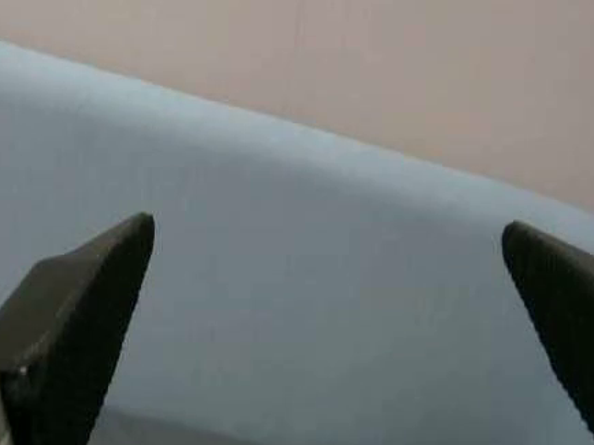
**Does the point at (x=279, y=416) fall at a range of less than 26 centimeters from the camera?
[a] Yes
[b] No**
[b]

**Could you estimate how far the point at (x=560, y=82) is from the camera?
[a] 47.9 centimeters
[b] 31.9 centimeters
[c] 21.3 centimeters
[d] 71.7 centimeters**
[d]

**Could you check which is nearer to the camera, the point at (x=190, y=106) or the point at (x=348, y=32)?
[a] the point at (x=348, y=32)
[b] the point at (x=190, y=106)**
[b]

